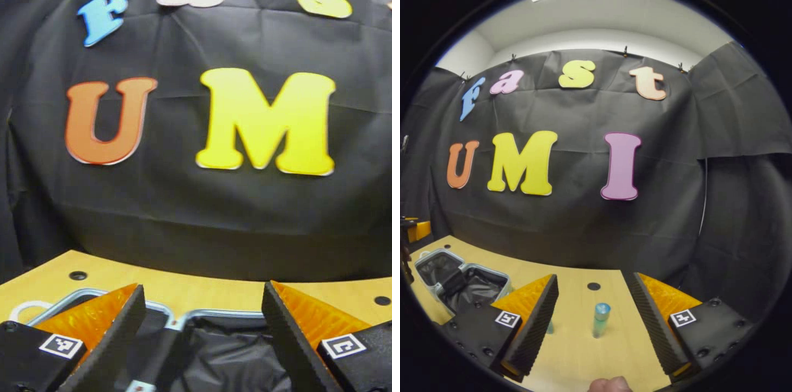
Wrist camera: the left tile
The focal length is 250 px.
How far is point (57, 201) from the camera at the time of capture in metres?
0.689

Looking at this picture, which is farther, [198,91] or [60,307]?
[198,91]

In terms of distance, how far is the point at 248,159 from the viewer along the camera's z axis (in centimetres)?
56.4

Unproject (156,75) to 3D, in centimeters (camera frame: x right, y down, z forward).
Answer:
(-11.3, -37.1, 57.6)

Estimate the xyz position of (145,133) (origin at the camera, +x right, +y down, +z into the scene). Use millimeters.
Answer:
(-133, -185, 603)

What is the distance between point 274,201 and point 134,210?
0.369 m

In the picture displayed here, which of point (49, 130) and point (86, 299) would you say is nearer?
point (86, 299)

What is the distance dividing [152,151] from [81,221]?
1.110 feet

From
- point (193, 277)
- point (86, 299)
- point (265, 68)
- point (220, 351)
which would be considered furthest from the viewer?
point (193, 277)

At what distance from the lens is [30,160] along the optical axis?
2.214 feet

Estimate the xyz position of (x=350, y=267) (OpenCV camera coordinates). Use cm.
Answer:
(43.7, 24.4, 56.4)

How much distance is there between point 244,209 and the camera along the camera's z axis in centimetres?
58.4

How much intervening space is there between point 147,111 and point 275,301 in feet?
1.964

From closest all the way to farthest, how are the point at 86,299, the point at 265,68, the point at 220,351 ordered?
the point at 220,351 < the point at 86,299 < the point at 265,68

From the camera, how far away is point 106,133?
628 millimetres

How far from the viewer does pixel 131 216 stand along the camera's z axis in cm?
65.1

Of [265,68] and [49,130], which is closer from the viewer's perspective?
[265,68]

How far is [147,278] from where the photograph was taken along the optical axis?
0.618m

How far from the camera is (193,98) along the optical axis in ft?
1.861

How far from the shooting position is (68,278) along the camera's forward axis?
0.550 meters

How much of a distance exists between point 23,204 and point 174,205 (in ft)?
1.881

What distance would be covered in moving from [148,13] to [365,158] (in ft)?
2.663

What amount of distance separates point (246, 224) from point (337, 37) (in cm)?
67.0
